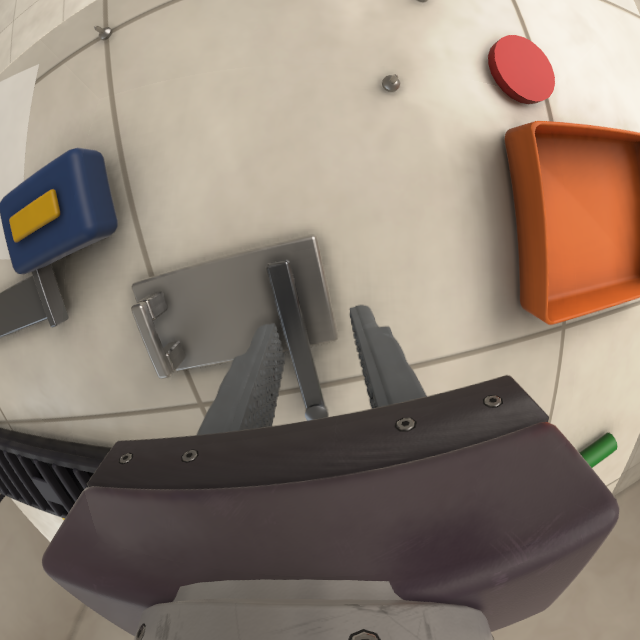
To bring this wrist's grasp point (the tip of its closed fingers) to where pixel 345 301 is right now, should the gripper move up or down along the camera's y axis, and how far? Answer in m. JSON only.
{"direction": "up", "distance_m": 0.020}

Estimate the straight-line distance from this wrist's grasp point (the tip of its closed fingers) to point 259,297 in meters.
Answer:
0.043

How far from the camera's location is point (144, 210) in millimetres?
186

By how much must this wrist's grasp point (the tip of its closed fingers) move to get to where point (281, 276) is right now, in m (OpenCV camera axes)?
(-0.020, -0.033, -0.002)

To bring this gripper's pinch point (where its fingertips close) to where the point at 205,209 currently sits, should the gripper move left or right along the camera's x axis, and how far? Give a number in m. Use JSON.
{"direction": "left", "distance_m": 0.069}

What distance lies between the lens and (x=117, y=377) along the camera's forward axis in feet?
0.754

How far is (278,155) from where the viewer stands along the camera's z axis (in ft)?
0.581

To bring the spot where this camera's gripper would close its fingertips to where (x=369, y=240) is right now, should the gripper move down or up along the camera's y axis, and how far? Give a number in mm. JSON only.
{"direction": "up", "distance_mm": 57}

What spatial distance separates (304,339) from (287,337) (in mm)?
10

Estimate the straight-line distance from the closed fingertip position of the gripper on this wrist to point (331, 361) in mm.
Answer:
45

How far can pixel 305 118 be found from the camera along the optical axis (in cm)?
16.9

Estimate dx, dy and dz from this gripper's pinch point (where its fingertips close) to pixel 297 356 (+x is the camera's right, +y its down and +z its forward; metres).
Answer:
(-0.012, 0.014, 0.016)

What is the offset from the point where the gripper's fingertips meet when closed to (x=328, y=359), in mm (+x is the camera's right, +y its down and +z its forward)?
(8, 19, 38)

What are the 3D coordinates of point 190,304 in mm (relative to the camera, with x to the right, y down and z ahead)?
(-84, -10, 200)

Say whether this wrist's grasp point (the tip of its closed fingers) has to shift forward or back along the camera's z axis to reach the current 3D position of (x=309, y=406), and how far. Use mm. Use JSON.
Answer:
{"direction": "forward", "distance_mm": 28}

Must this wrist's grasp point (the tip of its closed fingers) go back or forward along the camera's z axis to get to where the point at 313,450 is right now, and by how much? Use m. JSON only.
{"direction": "back", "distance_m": 0.121}

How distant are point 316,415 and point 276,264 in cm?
10.2

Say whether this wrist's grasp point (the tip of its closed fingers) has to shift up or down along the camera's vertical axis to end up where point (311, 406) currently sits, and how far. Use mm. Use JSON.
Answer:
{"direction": "down", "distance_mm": 49}

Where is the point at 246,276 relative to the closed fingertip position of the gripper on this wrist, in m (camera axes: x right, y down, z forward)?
(-0.042, -0.035, 0.008)
